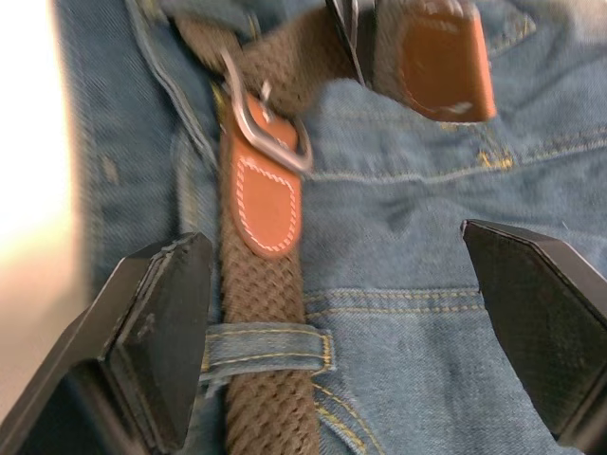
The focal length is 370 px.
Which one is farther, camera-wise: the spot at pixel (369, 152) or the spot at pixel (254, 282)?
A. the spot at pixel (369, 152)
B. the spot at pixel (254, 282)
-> A. the spot at pixel (369, 152)
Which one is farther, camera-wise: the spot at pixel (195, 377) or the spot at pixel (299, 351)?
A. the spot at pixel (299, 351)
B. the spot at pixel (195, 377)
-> A. the spot at pixel (299, 351)
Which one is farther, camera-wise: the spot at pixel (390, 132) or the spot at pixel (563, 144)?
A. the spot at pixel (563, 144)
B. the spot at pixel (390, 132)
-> A. the spot at pixel (563, 144)
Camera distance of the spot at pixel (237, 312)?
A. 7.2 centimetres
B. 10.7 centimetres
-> B. 10.7 centimetres
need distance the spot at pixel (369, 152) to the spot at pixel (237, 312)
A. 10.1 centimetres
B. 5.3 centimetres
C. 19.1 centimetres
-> A. 10.1 centimetres
